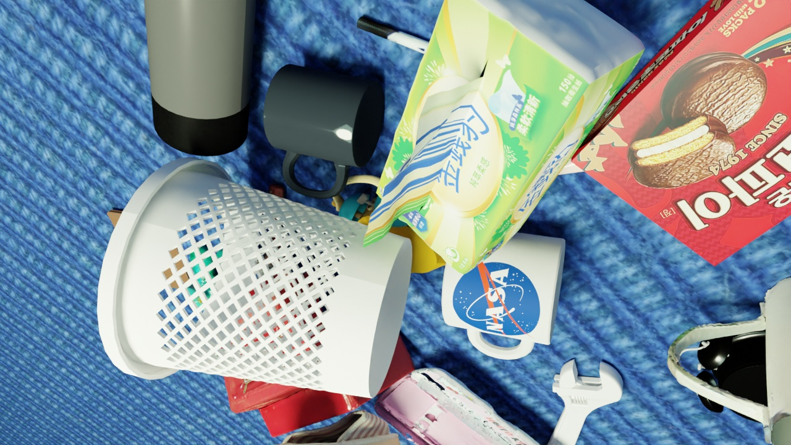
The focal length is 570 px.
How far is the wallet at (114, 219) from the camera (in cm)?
73.4
